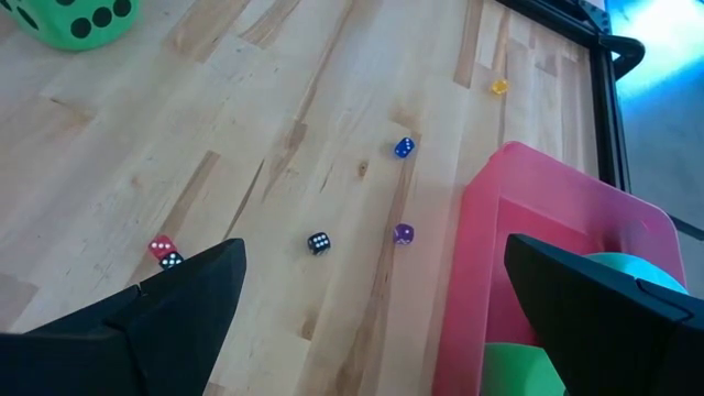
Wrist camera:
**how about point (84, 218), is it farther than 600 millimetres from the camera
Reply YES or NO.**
NO

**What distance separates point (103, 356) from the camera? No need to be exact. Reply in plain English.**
Around 54 millimetres.

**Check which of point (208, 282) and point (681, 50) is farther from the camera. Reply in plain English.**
Point (681, 50) is the more distant one.

